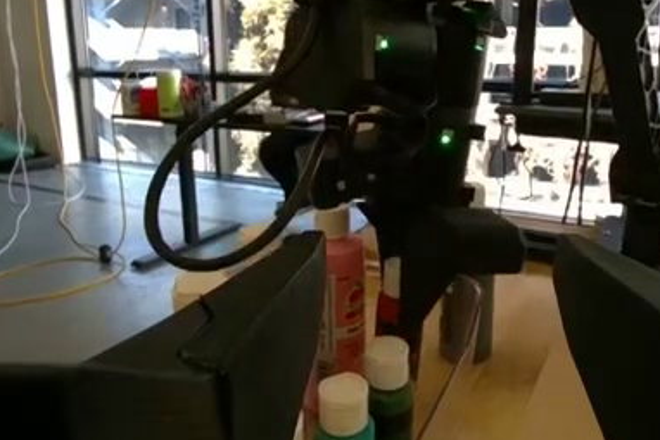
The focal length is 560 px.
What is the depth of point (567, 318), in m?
0.10
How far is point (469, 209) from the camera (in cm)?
33.4
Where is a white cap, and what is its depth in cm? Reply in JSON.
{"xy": [344, 389], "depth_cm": 30.3}
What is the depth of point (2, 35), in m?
4.37
